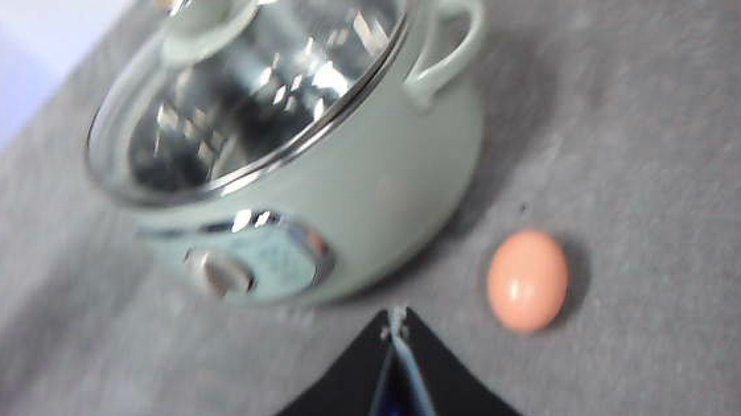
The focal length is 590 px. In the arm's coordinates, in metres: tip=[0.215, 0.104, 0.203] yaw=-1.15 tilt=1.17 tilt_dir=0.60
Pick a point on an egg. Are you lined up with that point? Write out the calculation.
Egg: pixel (530, 279)
Where the gripper would land if lowered straight down: below the picture
Gap right in the picture ≈ 0.014 m
Gap up in the picture ≈ 0.119 m
Picture right, in the arm's axes = (cos(yaw), sin(yaw)) = (cos(-1.15), sin(-1.15)) = (0.408, -0.913)
Picture up, in the arm's axes = (-sin(yaw), cos(yaw)) = (0.913, 0.408)
Move = gap right × picture right + gap up × picture up = 0.014 × (0.408, -0.913) + 0.119 × (0.913, 0.408) = (0.114, 0.036) m
New position = tip + move = (0.215, 0.104) + (0.114, 0.036) = (0.329, 0.140) m
Length of the move = √(0.114² + 0.036²) = 0.120 m
Lined up (within 0.02 m)? 0.120 ≥ 0.02, so no
